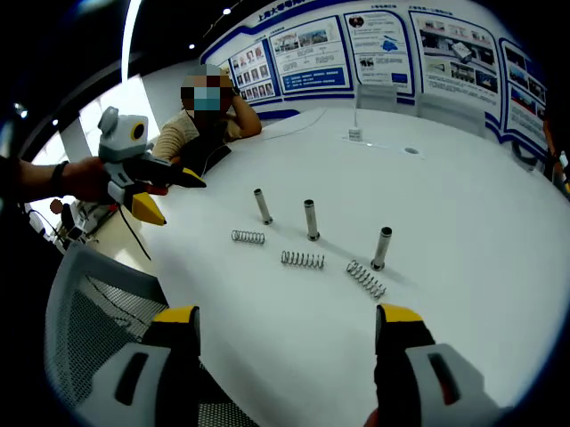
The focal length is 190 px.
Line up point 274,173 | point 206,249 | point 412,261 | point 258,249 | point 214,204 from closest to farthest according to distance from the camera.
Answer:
1. point 412,261
2. point 258,249
3. point 206,249
4. point 214,204
5. point 274,173

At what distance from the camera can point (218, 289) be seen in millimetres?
215

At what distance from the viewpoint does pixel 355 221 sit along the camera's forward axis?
25.7 cm

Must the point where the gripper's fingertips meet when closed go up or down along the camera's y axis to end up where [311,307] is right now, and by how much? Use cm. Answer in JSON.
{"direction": "down", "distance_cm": 2.8}

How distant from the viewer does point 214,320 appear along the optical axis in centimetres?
18.3

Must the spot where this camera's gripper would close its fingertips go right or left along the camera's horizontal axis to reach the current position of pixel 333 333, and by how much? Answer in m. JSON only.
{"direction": "right", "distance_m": 0.039}

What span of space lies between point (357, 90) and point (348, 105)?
393 mm

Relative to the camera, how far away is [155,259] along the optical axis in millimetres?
282

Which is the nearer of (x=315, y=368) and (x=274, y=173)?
(x=315, y=368)

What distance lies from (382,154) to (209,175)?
19.03 inches

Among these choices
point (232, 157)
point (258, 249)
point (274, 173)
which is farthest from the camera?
point (232, 157)

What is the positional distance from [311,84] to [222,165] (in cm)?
231.8

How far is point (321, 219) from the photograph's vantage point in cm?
27.5

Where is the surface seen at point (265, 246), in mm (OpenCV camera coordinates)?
(-31, 36, 256)

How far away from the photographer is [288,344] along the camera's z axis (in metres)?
0.152

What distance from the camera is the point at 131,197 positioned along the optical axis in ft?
0.453

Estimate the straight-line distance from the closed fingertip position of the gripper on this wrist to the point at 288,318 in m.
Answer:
0.062

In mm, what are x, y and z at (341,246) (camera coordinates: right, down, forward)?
(67, 33, 230)

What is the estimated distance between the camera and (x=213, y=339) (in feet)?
0.539

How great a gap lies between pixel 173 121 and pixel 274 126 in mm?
470

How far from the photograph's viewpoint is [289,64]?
2006 mm

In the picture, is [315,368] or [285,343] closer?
[315,368]

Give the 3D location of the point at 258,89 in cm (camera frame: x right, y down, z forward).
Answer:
(-52.4, -230.8, 268.2)

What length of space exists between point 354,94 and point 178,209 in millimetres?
2305

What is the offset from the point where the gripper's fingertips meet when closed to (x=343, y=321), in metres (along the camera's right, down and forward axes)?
(0.049, 0.037, 0.034)

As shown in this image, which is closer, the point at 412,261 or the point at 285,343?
the point at 285,343

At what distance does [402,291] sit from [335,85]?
250.0cm
